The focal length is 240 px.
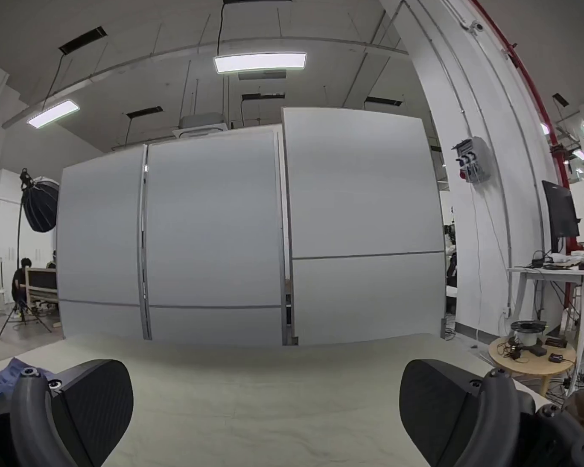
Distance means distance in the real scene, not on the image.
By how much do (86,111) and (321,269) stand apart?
8042 millimetres

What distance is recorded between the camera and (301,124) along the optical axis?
165.4cm

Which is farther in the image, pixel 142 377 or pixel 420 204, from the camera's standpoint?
pixel 420 204

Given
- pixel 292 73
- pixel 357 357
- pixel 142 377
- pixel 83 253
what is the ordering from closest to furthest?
pixel 142 377
pixel 357 357
pixel 83 253
pixel 292 73

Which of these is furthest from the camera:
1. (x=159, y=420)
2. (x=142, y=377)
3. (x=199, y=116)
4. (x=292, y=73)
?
(x=292, y=73)

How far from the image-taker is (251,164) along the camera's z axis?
1.614 m

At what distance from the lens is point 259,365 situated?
88.0 centimetres

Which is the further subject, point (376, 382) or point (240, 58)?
point (240, 58)

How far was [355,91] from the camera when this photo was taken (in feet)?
19.583

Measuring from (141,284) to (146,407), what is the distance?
1170mm

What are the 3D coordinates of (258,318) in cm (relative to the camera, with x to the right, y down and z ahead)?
(-21.2, 55.2, 150.6)

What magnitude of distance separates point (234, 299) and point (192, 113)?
694.8cm

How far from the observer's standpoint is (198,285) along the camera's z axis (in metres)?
1.502

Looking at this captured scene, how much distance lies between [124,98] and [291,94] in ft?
15.598

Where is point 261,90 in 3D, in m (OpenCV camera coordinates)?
(-0.764, -3.986, 6.012)

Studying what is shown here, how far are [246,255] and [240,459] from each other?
124.9 centimetres

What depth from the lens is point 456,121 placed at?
6.684 ft

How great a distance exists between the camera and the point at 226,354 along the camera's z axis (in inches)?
38.63

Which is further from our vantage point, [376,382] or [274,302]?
[274,302]

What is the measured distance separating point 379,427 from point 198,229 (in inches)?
57.94

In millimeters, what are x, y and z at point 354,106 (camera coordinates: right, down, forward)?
(1889, -3706, 6415)

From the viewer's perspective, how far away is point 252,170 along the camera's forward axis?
1.609 meters

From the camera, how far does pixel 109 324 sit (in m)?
1.405
